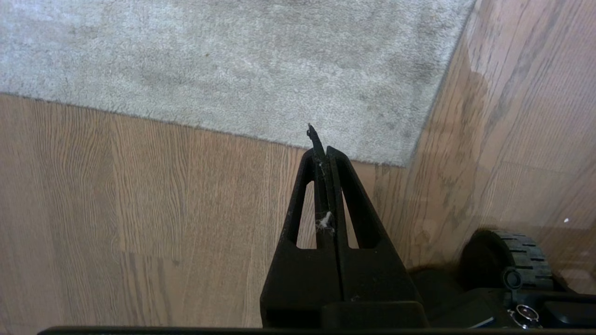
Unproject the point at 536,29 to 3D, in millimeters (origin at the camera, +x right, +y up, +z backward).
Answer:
(331, 200, -415)

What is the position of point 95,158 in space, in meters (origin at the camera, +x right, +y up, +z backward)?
(-0.350, 0.025, -0.518)

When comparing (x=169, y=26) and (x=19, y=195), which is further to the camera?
(x=19, y=195)

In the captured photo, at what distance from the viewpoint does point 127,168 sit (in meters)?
0.520

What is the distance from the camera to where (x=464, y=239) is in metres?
0.561

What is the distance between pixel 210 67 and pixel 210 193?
214 mm

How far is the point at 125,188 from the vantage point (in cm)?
53.9

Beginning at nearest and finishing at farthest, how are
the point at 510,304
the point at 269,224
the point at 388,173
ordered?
1. the point at 510,304
2. the point at 388,173
3. the point at 269,224

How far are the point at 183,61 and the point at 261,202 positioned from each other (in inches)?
10.17

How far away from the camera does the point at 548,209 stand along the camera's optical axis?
20.79 inches

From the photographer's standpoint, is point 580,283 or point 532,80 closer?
point 532,80

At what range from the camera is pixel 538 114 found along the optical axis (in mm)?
462

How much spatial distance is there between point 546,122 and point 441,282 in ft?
1.010

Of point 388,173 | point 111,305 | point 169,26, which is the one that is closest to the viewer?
point 169,26

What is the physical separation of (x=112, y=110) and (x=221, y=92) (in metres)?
0.179

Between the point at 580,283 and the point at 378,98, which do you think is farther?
the point at 580,283

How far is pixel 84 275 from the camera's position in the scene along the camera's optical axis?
644 mm

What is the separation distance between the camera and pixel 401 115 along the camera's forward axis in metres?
0.455

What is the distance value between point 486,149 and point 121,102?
1.919 feet

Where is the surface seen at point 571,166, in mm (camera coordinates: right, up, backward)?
(452, 11, -494)

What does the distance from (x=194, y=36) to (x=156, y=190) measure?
0.272 meters

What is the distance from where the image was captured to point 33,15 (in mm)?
423

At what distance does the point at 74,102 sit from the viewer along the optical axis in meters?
0.471
